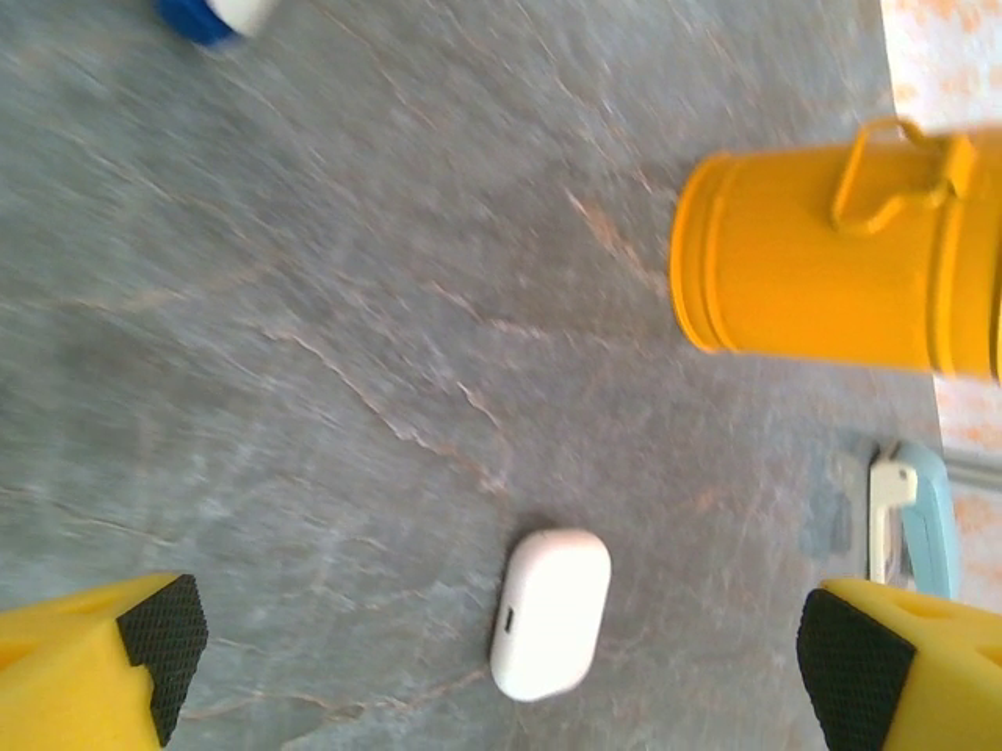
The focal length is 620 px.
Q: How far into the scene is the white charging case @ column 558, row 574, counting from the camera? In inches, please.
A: 8.1
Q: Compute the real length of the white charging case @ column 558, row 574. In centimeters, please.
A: 5.9
